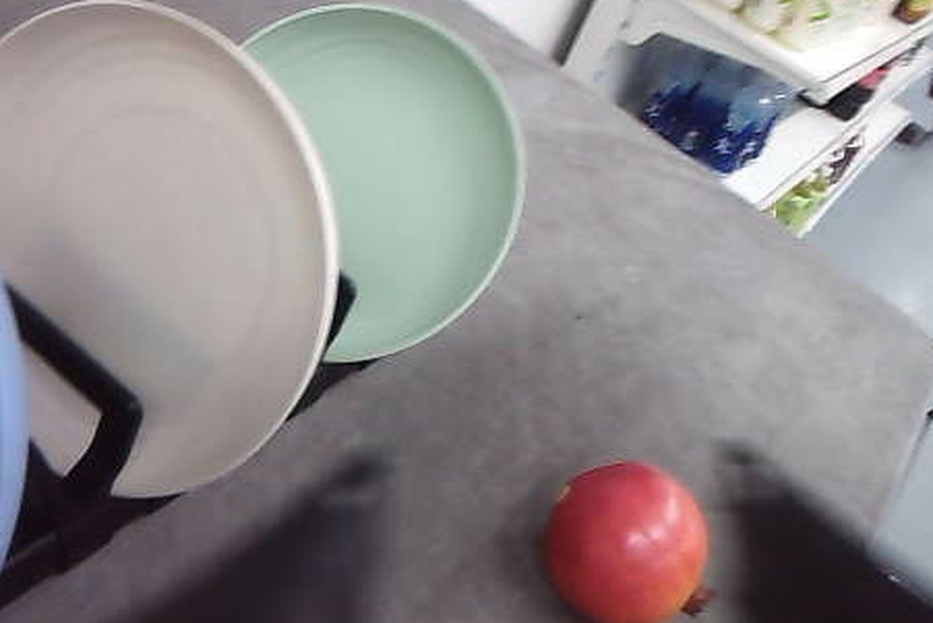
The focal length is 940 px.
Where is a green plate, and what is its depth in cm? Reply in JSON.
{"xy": [406, 114], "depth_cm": 54.7}
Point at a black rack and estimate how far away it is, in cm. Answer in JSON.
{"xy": [69, 514], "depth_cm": 38.3}
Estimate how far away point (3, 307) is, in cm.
25.8
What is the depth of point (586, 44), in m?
1.816
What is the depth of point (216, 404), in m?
0.405
